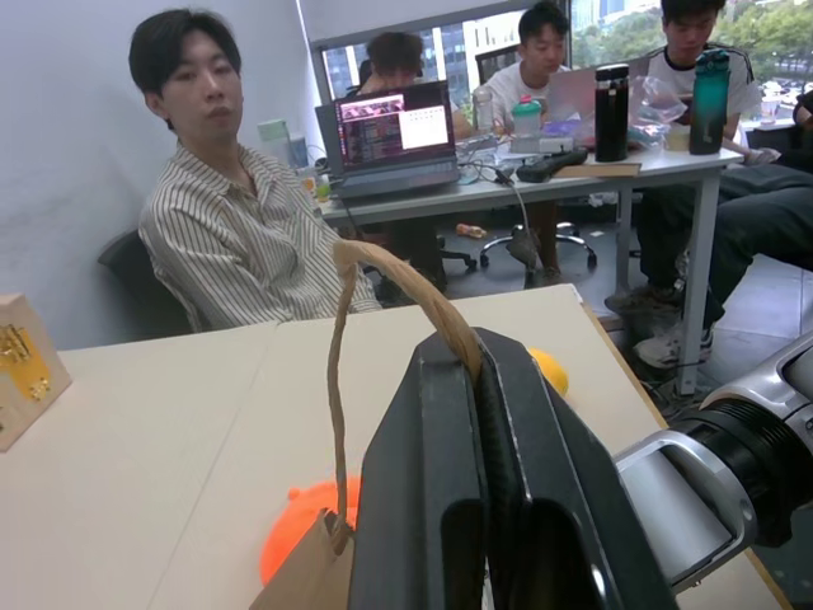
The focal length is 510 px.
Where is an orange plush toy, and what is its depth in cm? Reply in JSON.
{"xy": [302, 515], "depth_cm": 37.3}
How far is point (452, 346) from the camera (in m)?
0.08
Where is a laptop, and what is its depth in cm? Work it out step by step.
Pixel: (388, 139)
Edge pixels: (326, 151), (452, 130)
Apparent size = √((452 − 326)² + (151 − 130)²) = 128 px
Physical size ≈ 36.2 cm
Depth = focal length × physical size / apparent size = 510 × 36.2 / 128 = 144.2 cm
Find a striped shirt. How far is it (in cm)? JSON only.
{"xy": [241, 257], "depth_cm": 95.8}
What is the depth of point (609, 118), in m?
1.14
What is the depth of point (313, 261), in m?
1.10
